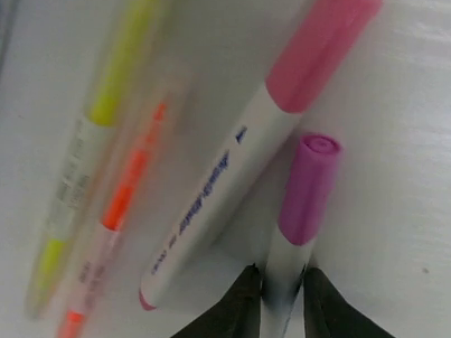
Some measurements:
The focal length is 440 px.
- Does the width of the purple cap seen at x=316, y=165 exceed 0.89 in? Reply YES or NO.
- NO.
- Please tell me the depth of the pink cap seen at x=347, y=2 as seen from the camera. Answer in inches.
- About 3.6 in.
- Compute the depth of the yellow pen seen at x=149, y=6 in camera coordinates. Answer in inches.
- About 3.8 in.
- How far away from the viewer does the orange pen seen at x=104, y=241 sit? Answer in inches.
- About 5.6 in.
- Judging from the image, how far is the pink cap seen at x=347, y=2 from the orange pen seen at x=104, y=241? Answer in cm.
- About 10.3 cm.
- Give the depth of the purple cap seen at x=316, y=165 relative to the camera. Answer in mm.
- About 110 mm.
